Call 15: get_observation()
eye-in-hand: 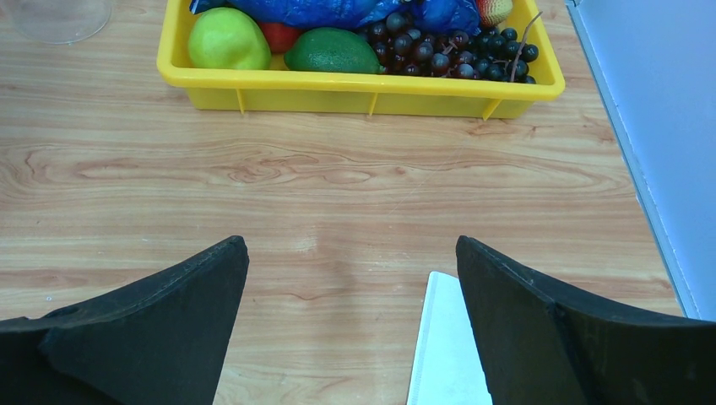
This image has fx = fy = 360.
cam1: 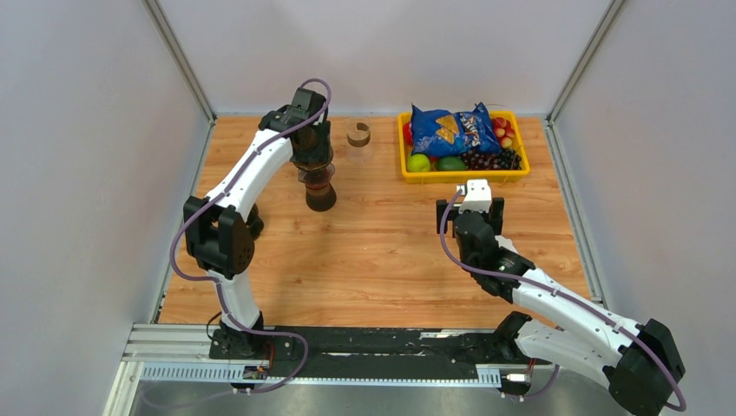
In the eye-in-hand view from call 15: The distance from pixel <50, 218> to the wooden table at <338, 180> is 239mm.
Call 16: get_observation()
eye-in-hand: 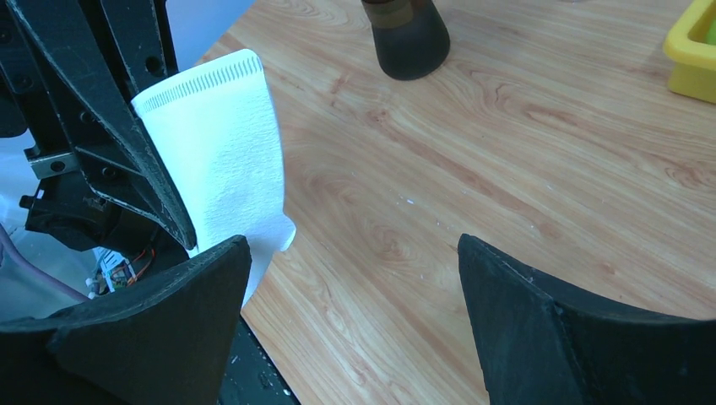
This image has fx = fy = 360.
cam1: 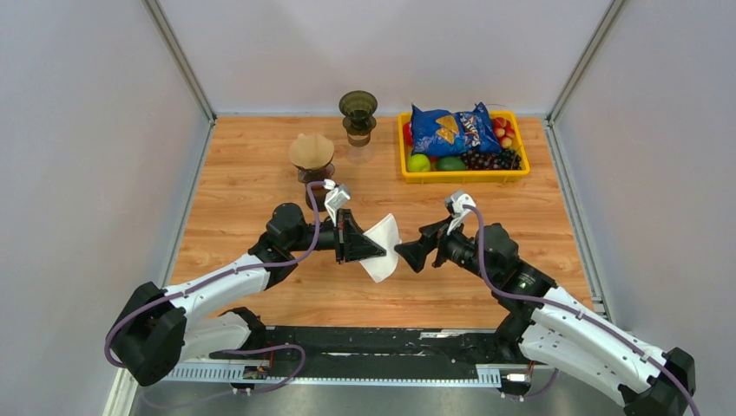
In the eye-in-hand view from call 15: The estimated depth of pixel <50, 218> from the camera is 290mm.
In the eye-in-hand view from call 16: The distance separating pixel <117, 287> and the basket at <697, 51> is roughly 653mm.
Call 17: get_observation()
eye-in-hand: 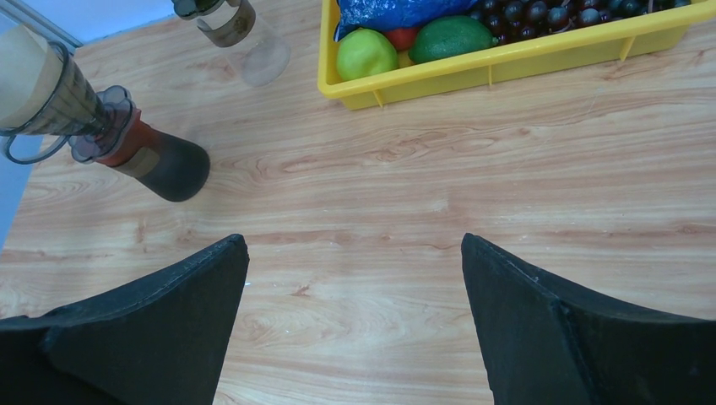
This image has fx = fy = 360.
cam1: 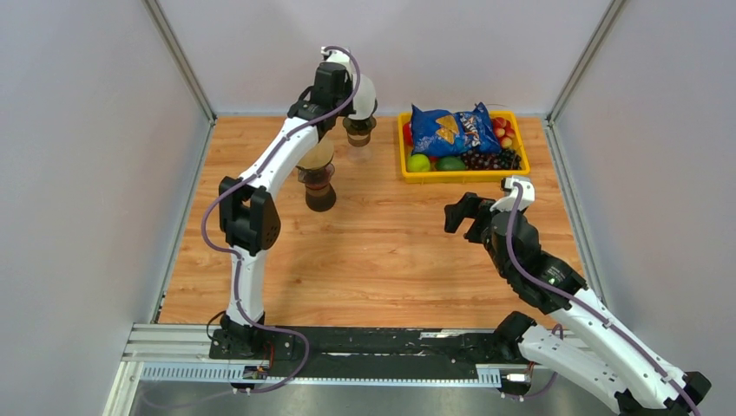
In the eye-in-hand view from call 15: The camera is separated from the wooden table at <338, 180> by 342mm.
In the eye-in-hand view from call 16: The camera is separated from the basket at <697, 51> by 264mm.
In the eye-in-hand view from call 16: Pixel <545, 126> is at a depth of 350mm.
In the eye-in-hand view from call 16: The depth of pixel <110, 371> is 65mm.
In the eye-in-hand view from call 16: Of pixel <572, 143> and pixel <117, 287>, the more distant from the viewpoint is pixel <117, 287>.
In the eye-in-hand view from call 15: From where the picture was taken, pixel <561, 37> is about 470mm away.
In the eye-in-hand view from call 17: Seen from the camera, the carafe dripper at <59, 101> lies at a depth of 330mm.
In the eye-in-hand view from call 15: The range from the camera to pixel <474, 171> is 369mm.
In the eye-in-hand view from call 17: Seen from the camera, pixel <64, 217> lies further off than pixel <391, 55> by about 188mm.
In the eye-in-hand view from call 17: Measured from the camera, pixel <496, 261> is 112mm away.
